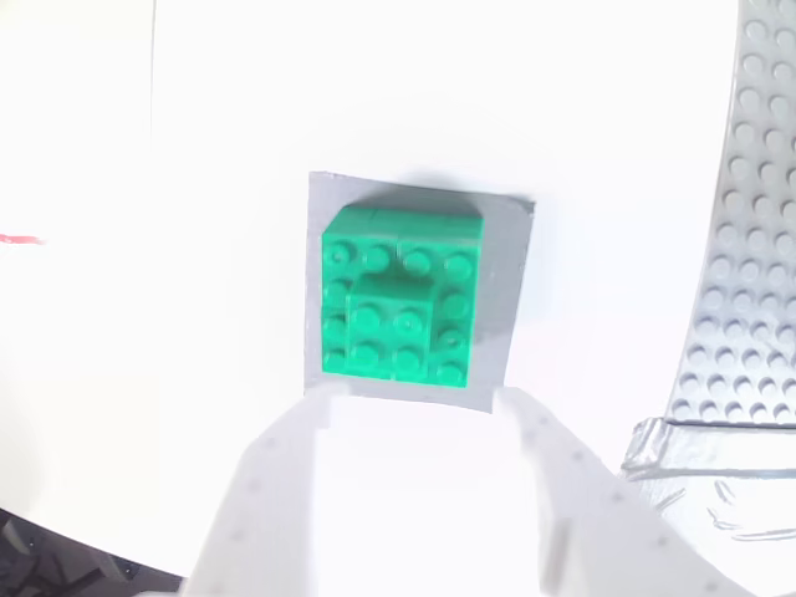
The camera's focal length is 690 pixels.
Can you measure the green Lego brick at x=399, y=268 to the baseplate at x=736, y=376?
[A] 9.3 centimeters
[B] 17.7 centimeters
A
Need depth of the green Lego brick at x=399, y=268 from the camera.
[A] 13.6 centimeters
[B] 23.3 centimeters
A
is the green Lego brick at x=399, y=268 thinner than 2 centimeters across
[A] Yes
[B] No
B
